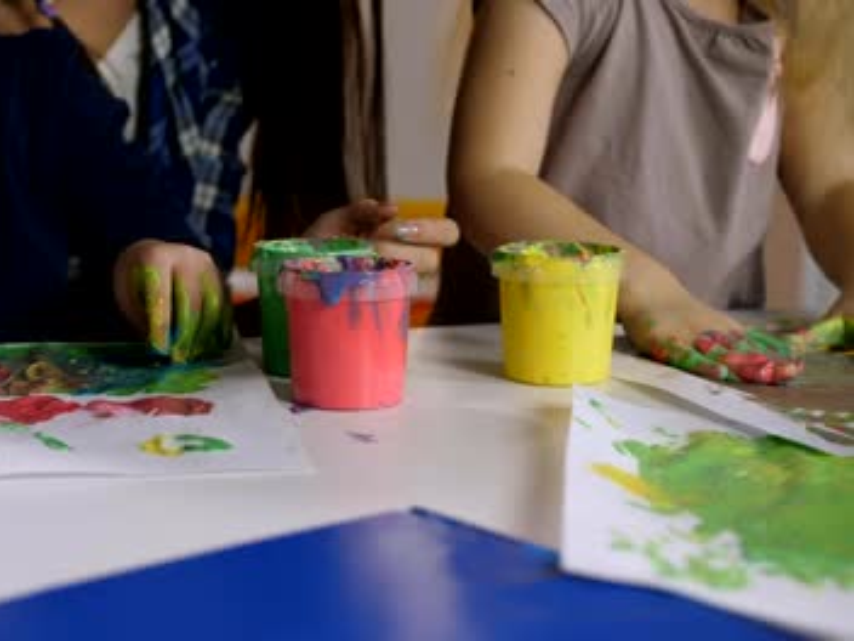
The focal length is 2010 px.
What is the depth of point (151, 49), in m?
1.870
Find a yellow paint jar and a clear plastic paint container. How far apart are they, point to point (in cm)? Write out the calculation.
Yellow paint jar: pixel (556, 309), depth ≈ 128.7 cm
Clear plastic paint container: pixel (348, 331), depth ≈ 121.7 cm
Difference across the image ≈ 13.6 cm
Depth difference = 128.7 - 121.7 = 7.0 cm
Straight-line distance = sqrt(difference across the image^2 + depth difference^2) = sqrt(13.6^2 + 7.0^2) = 15.3 cm
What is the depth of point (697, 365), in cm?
132.4
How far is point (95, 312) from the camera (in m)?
1.635
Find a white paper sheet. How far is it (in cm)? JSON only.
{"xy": [86, 435], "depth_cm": 115.5}
